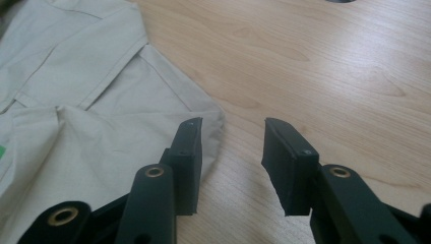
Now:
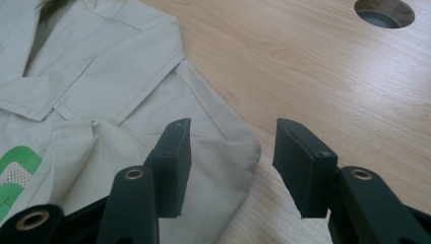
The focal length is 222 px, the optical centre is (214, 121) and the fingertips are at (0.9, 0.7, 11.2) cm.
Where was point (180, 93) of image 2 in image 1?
[146, 75]
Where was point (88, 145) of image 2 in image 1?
[54, 130]
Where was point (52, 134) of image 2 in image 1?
[14, 122]
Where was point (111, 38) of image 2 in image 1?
[71, 28]
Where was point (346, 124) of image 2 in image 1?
[304, 90]
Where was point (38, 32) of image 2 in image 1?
out of view
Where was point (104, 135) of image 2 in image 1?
[69, 120]
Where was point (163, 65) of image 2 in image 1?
[126, 50]
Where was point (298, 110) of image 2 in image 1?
[260, 81]
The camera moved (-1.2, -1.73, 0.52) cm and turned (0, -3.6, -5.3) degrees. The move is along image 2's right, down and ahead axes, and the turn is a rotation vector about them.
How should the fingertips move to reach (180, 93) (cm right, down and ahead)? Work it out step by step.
Same point in image 1: (146, 75)
Lens distortion: small
Without the rotation = (146, 75) rotated by (0, 3.6, 5.3) degrees = (165, 70)
Disparity in y = 70 - 93 = -23 px
Pixels from centre = 70 - 121 = -51 px
Depth = (focal length * move down - pixels from centre * move ahead) / disparity = (222 * (-1.73) - (-51) * 0.52) / (-23) = (-384.06 - (-26.52)) / (-23) = -357.54 / (-23) = 15.5 cm
Right of the camera = (x - centre x) * depth / focal length = (180 - 214) * 15.5 / 222 = -2.4 cm
Down from the camera = (y - centre y) * depth / focal length = (93 - 121) * 15.5 / 222 = -2.0 cm
From the fingertips = (right, down, depth) - fingertips = (-2.4, -2.0, 15.5) - (0.9, 0.7, 11.2) = (-3.3, -2.7, 4.3) cm
Between the fingers? no
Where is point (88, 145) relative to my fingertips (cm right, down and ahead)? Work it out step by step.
Same point in image 1: (54, 130)
Lens distortion: small
Without the rotation = (54, 130) rotated by (0, 3.6, 5.3) degrees = (74, 116)
Disparity in y = 116 - 145 = -29 px
Pixels from centre = 116 - 121 = -5 px
Depth = (focal length * move down - pixels from centre * move ahead) / disparity = (222 * (-1.73) - (-5) * 0.52) / (-29) = (-384.06 - (-2.6)) / (-29) = -381.46 / (-29) = 13.2 cm
Right of the camera = (x - centre x) * depth / focal length = (88 - 214) * 13.2 / 222 = -7.5 cm
Down from the camera = (y - centre y) * depth / focal length = (145 - 121) * 13.2 / 222 = 1.4 cm
From the fingertips = (right, down, depth) - fingertips = (-7.5, 1.4, 13.2) - (0.9, 0.7, 11.2) = (-8.4, 0.7, 2.0) cm
Between the fingers? no
